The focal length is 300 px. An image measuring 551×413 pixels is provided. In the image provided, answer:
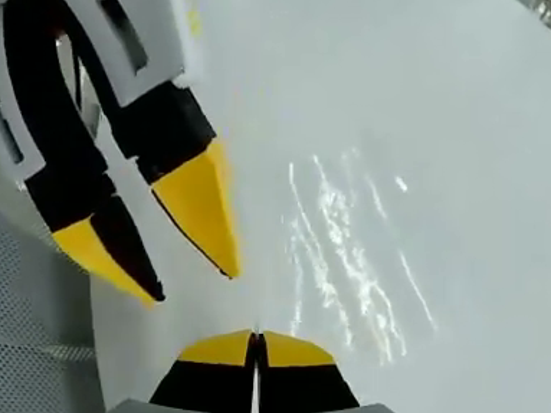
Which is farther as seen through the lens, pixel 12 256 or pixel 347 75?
pixel 347 75

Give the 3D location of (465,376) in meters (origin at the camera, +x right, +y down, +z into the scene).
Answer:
(0.149, 0.133, 0.175)

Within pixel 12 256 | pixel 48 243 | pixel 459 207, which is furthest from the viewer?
pixel 459 207

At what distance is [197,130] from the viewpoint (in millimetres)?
93

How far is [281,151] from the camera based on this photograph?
255 millimetres

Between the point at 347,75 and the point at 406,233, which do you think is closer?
the point at 406,233

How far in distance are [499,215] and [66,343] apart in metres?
0.389

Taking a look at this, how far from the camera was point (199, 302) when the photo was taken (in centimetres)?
19.5

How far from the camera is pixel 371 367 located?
0.593ft

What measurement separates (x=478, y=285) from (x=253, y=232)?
193 millimetres

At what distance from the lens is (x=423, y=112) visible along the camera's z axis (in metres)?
0.291

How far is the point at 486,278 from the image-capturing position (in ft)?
0.694

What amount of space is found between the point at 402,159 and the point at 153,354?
257 millimetres

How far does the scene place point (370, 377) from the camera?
0.582ft

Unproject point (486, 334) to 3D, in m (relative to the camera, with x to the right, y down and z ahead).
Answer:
(0.174, 0.107, 0.190)

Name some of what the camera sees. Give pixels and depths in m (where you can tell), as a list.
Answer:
- clear plastic zip bag (351,246)
- glossy white table (468,104): 0.308 m
- white desk (482,75): 0.345 m

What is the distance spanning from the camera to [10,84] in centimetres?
6.5

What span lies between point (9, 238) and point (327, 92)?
319 millimetres
